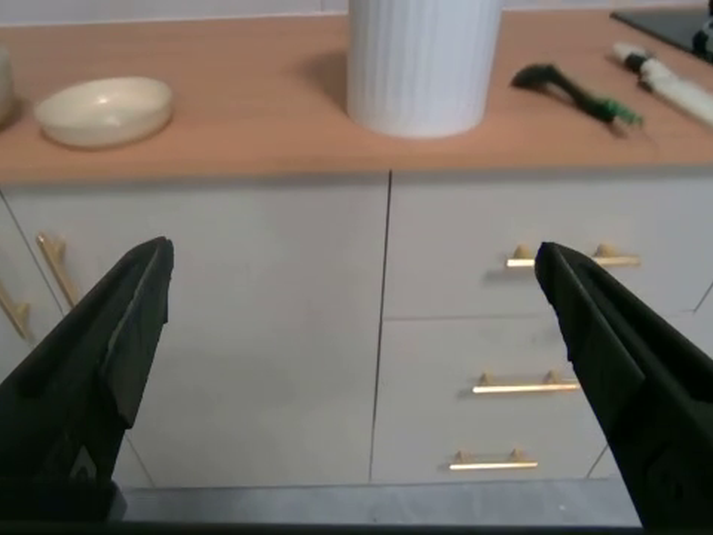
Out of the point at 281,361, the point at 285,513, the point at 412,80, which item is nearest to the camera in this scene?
the point at 412,80

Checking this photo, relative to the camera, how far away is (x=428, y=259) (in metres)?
0.52

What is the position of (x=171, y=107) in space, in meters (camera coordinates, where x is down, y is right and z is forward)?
(-0.156, -0.181, 0.461)

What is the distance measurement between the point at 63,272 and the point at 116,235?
0.277 ft

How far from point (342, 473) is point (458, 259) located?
1.617 ft

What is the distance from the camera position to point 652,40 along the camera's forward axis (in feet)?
2.34

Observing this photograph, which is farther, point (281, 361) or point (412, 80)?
point (281, 361)

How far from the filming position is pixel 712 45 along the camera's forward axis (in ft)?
2.19

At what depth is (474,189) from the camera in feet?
1.54

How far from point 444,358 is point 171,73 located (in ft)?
1.65

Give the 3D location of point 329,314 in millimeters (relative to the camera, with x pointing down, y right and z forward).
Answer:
(54, -33, 567)

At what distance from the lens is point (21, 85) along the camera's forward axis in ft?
1.84

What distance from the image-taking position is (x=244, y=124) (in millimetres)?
470

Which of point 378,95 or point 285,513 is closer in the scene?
point 378,95

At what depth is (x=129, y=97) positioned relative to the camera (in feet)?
1.65

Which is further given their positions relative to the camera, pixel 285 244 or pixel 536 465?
pixel 536 465

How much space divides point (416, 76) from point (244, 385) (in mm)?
450

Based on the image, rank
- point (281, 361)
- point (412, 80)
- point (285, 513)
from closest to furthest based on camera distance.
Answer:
point (412, 80) < point (281, 361) < point (285, 513)

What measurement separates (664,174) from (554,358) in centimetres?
27.8

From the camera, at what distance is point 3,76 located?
1.420 feet

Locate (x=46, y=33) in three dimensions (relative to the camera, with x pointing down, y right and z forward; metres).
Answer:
(-0.394, -0.521, 0.774)

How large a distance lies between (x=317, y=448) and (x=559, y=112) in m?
0.58

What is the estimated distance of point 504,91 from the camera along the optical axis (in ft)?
1.79
